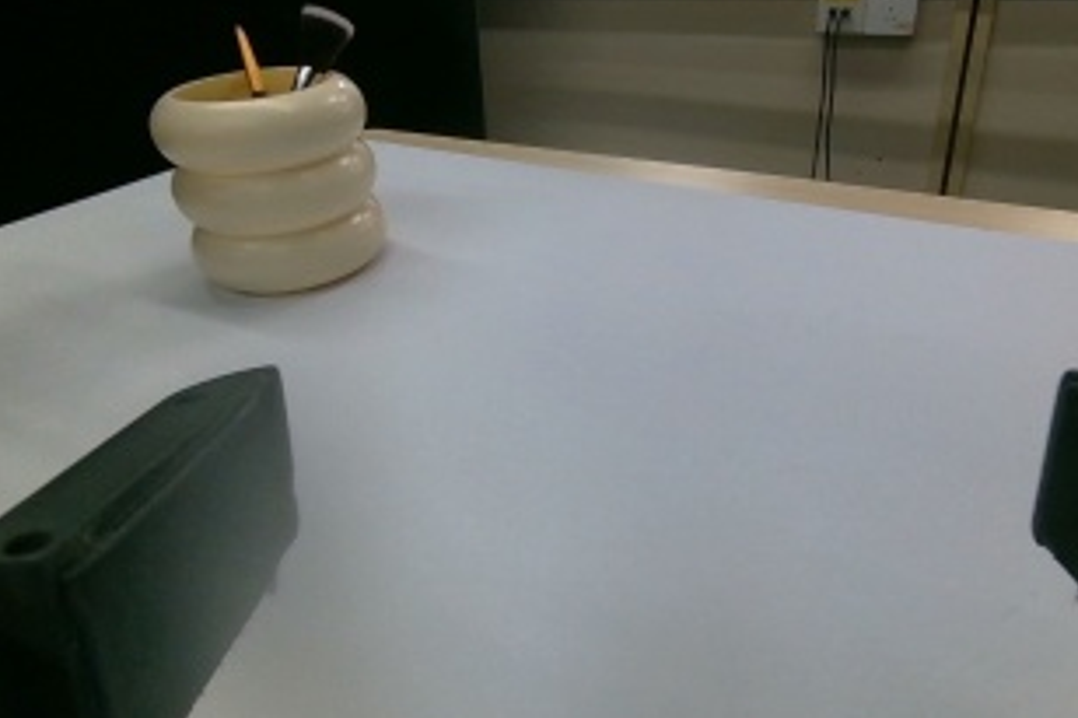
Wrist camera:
the cup at pixel x=267, y=155 how wide About 0.098 meters across.
Looking at this photo, what's the depth of the makeup brush at pixel x=323, y=26? It's about 0.389 meters away.
